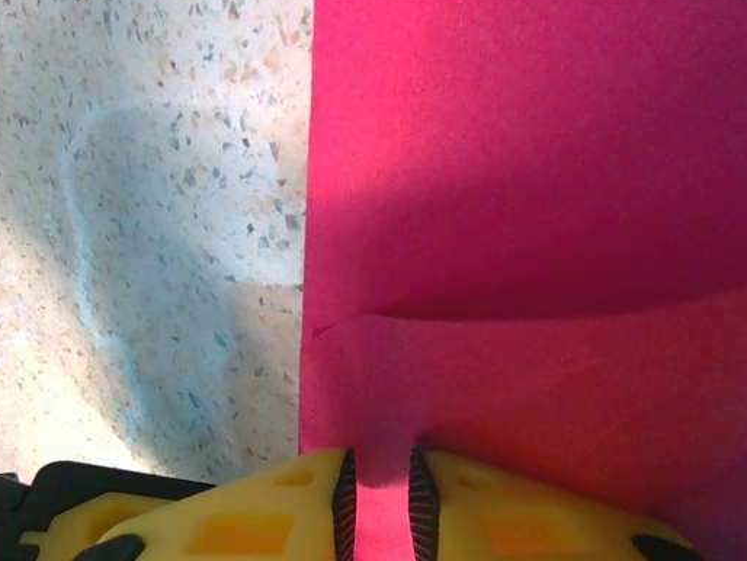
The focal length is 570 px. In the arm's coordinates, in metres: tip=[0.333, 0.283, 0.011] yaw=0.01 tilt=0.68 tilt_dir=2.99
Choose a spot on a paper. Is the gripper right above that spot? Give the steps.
Paper: pixel (573, 269)
Spot straight below the gripper: (386, 474)
Error right in the image ≈ 0.026 m
Error up in the image ≈ 0.043 m
Image right, in the arm's axes = (cos(yaw), sin(yaw)) = (cos(0.01), sin(0.01)) = (1.000, 0.010)
Image up, in the arm's axes = (-sin(yaw), cos(yaw)) = (-0.010, 1.000)
Move = error right * image right + error up * image up = 0.026 * (1.000, 0.010) + 0.043 * (-0.010, 1.000) = (0.026, 0.043) m
Goal = tip + move = (0.333, 0.283) + (0.026, 0.043) = (0.359, 0.326) m
Distance to move = sqrt(0.026^2 + 0.043^2) = 0.050 m
Lined up (within 0.02 m)? 0.050 >= 0.02, so no
